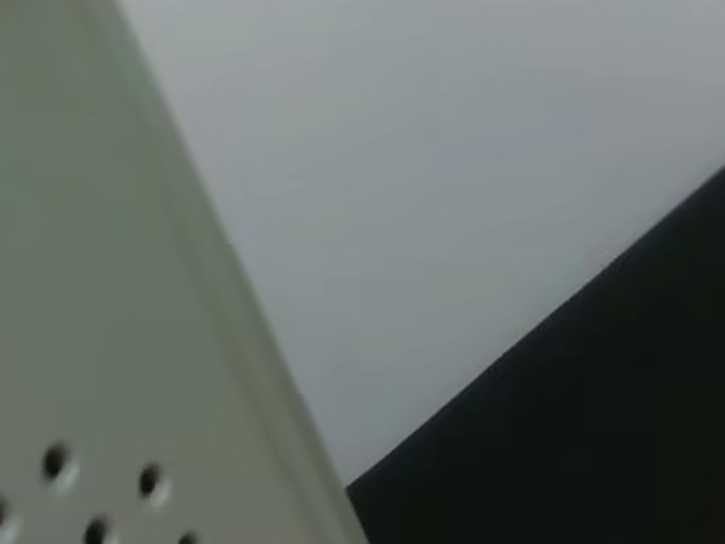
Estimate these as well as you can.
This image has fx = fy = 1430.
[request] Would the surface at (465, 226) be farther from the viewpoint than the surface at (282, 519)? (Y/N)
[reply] Y
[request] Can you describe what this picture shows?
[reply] It shows a slightly blurry close view of a pale greenish-grey panel with a few dark holes at the lower left, a smooth light grey surface at the top, and a black region at the lower right.
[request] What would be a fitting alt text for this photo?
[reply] Close-up of a pale panel with small round holes beside a plain grey surface and a black area.
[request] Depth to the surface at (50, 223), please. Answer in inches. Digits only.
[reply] 6.1
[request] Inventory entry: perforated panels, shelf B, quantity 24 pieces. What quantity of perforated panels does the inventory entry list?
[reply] 24 pieces
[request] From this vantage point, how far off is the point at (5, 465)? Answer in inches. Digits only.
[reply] 5.7
